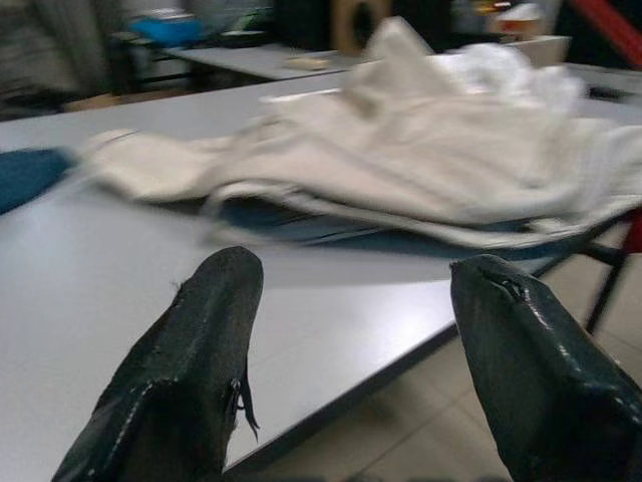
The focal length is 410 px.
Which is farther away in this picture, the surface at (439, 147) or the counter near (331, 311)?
the surface at (439, 147)
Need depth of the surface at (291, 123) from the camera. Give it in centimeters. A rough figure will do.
35cm
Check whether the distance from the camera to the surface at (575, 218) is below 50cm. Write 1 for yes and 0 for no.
1
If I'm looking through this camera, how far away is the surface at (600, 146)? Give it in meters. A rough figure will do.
0.36m
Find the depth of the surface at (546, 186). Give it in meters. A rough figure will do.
0.30m
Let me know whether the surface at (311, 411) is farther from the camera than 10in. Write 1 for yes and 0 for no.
0
